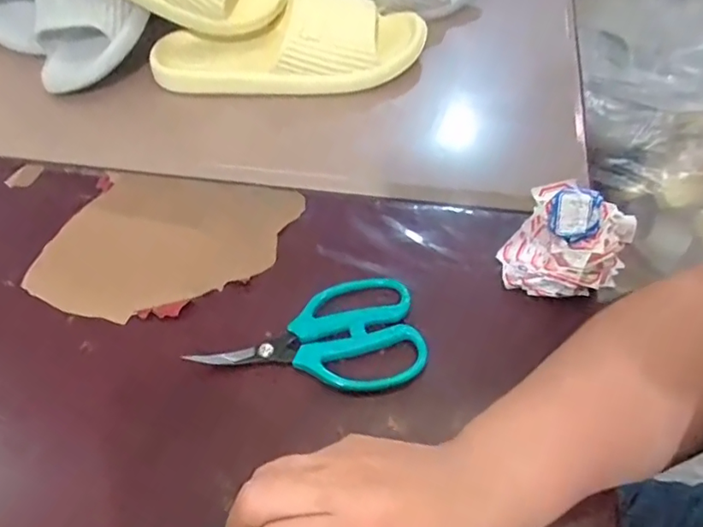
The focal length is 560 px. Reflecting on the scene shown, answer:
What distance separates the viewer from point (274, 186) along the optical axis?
0.469 meters

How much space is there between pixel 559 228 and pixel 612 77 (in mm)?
679

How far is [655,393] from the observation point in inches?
11.36

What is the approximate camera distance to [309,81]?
51.9cm

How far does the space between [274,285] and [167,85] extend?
0.270 metres

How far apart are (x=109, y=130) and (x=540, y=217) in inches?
17.49

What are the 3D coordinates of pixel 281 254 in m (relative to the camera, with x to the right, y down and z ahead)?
(-0.053, -0.007, 0.427)

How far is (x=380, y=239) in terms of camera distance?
43.1 cm

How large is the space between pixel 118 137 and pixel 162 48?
0.107m

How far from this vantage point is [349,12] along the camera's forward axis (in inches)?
21.19

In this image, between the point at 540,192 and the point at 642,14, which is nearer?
the point at 540,192

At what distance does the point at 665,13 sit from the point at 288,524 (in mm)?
940

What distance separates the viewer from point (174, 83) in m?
0.549

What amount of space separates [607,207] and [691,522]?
0.257m

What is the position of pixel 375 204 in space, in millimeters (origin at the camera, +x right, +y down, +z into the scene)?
(20, -47, 452)

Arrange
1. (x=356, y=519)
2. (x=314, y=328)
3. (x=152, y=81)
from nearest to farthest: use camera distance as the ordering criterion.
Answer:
(x=356, y=519) → (x=314, y=328) → (x=152, y=81)

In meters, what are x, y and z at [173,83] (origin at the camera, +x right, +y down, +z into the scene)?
(-0.175, -0.177, 0.549)

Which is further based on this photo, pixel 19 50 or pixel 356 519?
pixel 19 50

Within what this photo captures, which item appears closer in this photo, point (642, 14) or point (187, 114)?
point (187, 114)

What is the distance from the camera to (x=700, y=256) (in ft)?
3.473

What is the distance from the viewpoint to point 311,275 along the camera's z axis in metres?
0.419

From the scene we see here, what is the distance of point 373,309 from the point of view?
38.3cm

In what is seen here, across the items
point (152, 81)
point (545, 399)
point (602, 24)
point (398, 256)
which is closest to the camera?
point (545, 399)
